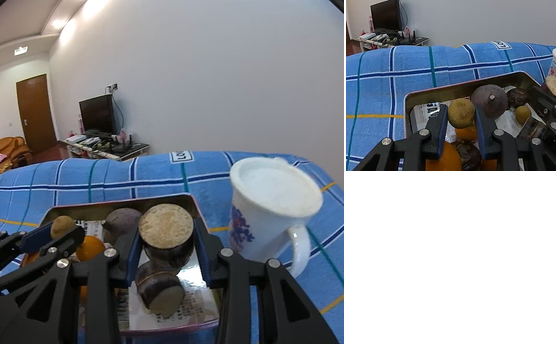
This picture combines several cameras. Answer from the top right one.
<question>Of the two, the purple round fruit at column 489, row 100 and the metal tray at column 450, row 91, which is closest to the camera?
(a) the purple round fruit
(b) the metal tray</question>
<answer>(a) the purple round fruit</answer>
<question>Please report how much more distance separates the camera from the blue checked cloth at column 366, row 88 than from the small yellow fruit at column 522, row 114.
(a) 0.042 m
(b) 0.029 m</question>
<answer>(a) 0.042 m</answer>
<question>Okay, how far behind the spot at column 409, row 102 does the spot at column 440, row 21 sit?
(a) 1.078 m
(b) 0.751 m</question>
<answer>(a) 1.078 m</answer>
